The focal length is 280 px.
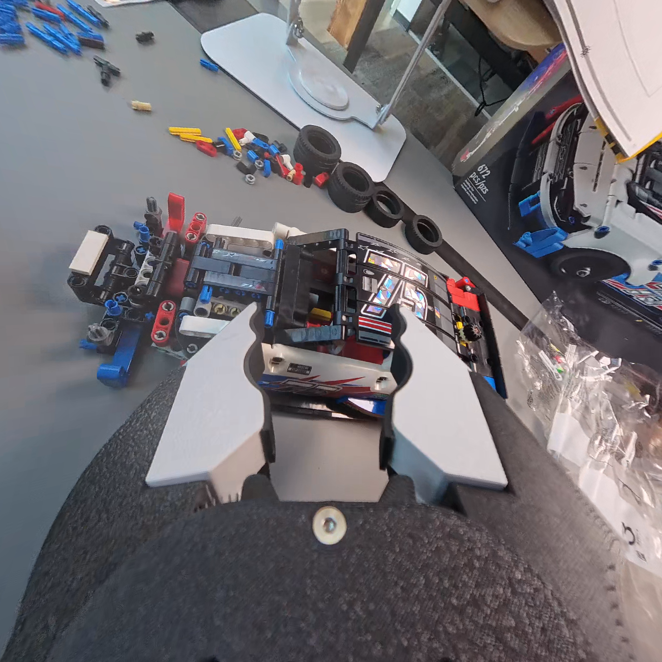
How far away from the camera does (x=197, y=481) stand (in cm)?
6.0

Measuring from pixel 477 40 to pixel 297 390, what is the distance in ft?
5.278

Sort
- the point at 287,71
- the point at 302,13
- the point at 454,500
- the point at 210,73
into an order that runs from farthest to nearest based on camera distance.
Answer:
the point at 302,13 → the point at 287,71 → the point at 210,73 → the point at 454,500

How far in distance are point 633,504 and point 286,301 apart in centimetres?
31.1

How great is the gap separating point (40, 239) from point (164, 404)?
0.155 meters

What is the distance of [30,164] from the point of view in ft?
0.543

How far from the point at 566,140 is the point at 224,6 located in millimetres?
405

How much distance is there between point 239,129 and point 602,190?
0.372m

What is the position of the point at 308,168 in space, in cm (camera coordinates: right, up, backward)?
(-2.1, 15.5, -26.5)

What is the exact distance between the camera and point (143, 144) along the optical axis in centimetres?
20.4

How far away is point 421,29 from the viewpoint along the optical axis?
2820mm

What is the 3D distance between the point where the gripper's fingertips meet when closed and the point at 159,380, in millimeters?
104

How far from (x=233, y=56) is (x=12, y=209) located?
258 millimetres

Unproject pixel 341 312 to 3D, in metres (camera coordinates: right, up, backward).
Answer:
(0.005, 0.009, -0.138)

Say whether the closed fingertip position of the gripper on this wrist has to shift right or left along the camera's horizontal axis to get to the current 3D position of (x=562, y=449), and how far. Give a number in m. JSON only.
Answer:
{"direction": "right", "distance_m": 0.212}

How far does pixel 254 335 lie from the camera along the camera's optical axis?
0.106 m

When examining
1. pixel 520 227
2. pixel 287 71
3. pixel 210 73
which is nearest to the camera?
pixel 210 73

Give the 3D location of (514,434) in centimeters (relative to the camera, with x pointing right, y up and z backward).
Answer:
(4.6, -2.6, -7.0)

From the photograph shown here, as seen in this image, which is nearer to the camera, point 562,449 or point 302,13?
point 562,449

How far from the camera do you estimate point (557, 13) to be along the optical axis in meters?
0.183

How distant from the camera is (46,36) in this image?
0.641ft

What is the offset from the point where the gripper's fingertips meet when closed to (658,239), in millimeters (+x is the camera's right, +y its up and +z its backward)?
(331, 78, -128)

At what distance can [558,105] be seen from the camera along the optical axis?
290mm

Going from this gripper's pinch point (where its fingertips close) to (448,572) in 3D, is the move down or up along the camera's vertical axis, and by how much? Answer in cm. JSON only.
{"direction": "down", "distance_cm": 5.3}

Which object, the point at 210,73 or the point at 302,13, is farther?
the point at 302,13

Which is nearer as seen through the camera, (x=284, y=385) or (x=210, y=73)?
(x=284, y=385)

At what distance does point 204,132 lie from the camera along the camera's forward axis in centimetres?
23.4
